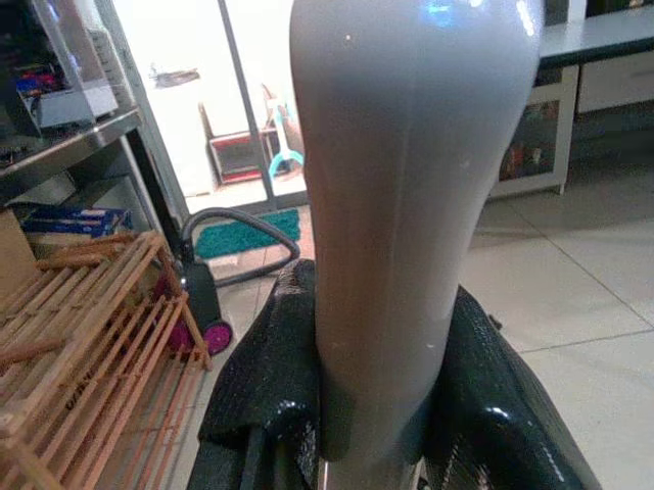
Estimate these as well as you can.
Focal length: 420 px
Point (x=379, y=358) lies at roughly 57 mm from the camera.
Point (x=190, y=303) lies at roughly 1094 mm from the camera.
Point (x=65, y=333) lies at roughly 668 mm from the camera.
Point (x=331, y=382) lies at roughly 63 mm from the camera.
